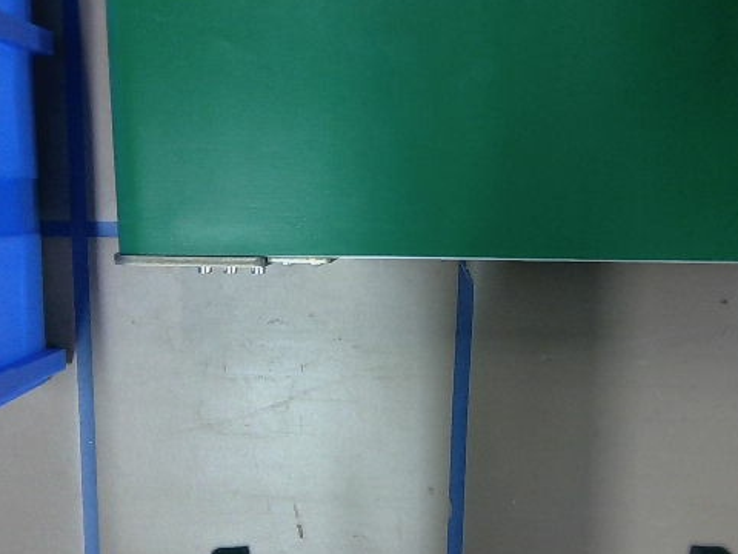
more remote of point [223, 360] and point [308, 220] = point [223, 360]
point [183, 8] z-depth = 36.8cm
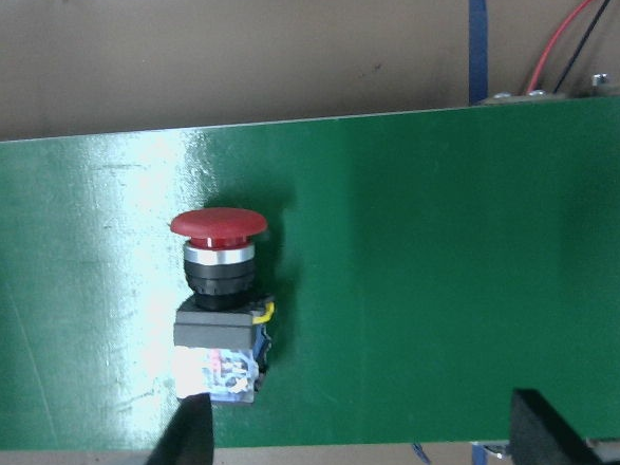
point [384, 211] z-depth = 21.9cm
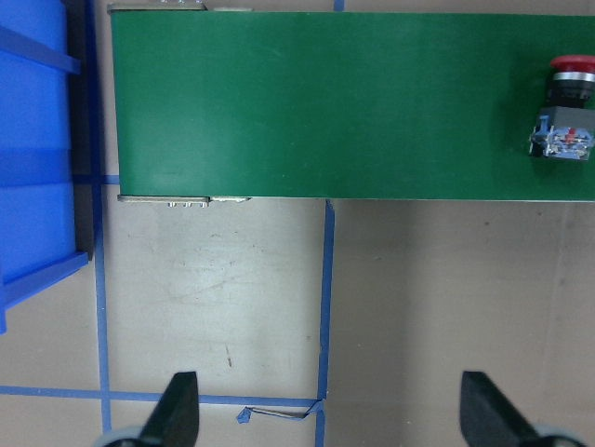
point [292, 212] z-depth = 44.4cm
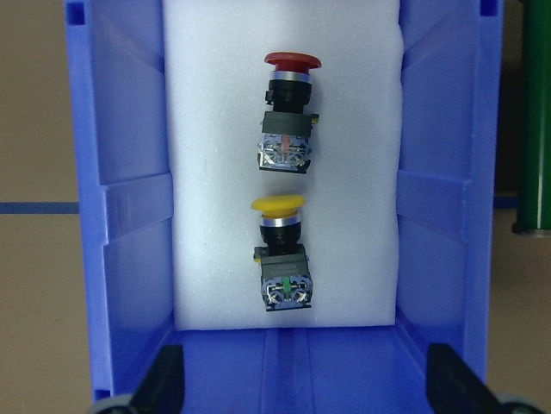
point [502, 289] z-depth = 34.1cm
